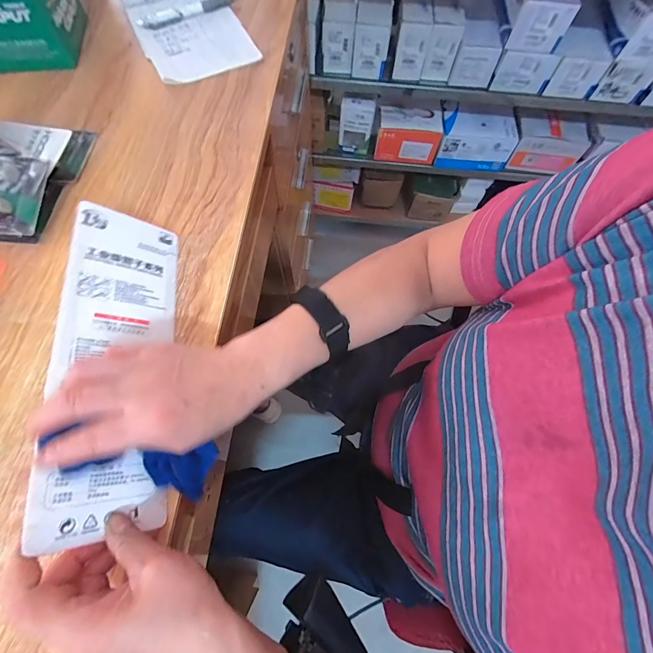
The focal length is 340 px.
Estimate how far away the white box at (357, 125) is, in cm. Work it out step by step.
Endpoints: (359, 97), (352, 153)
Real size ≈ 15.2 cm
Size in the image = √((359 − 352)² + (153 − 97)²) = 56 px
Depth = focal length × real size / size in the image = 340 × 15.2 / 56 = 92.3 cm
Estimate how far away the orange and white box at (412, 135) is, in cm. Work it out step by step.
Endpoints: (377, 135), (443, 135)
Real size ≈ 18.5 cm
Size in the image = 443 − 377 = 66 px
Depth = focal length × real size / size in the image = 340 × 18.5 / 66 = 95.3 cm
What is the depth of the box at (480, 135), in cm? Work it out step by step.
Endpoints: (441, 140), (518, 140)
Real size ≈ 21.4 cm
Size in the image = 518 − 441 = 77 px
Depth = focal length × real size / size in the image = 340 × 21.4 / 77 = 94.5 cm
